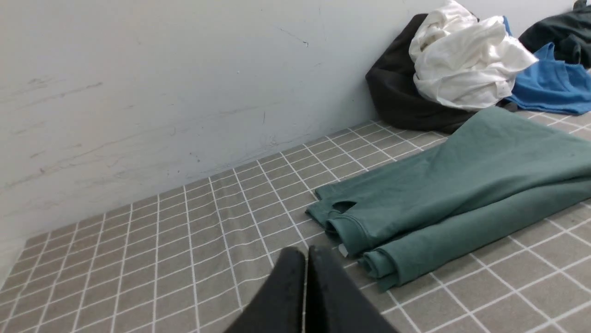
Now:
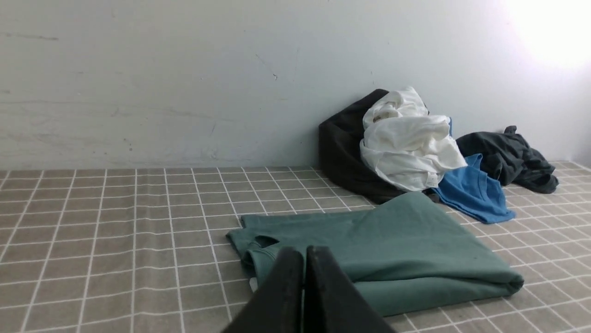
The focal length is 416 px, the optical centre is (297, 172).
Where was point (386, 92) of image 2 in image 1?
[425, 15]
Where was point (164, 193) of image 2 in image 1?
[239, 191]
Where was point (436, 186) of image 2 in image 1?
[509, 94]
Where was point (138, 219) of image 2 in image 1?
[223, 221]
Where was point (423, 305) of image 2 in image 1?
[527, 221]
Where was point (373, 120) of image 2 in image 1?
[420, 49]
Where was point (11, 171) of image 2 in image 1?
[106, 213]
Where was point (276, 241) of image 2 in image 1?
[354, 203]
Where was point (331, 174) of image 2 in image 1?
[393, 120]
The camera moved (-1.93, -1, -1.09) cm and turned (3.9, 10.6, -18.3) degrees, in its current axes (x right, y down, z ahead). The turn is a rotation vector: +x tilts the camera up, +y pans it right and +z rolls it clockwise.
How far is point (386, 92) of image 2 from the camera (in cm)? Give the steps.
Same point in image 1: (425, 15)
Lens distortion: small
Corrected for the turn = (425, 15) rotated by (-3.9, -10.6, 18.3) degrees = (379, 85)
Disparity in x = 379 - 386 = -7 px, too small to triangulate
Depth by eye ≈ 87.7 cm
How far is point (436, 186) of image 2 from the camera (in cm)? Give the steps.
Same point in image 1: (509, 94)
Lens distortion: small
Corrected for the turn = (509, 94) rotated by (-3.9, -10.6, 18.3) degrees = (428, 180)
Disparity in x = 428 - 436 = -8 px, too small to triangulate
Depth by eye ≈ 75.3 cm
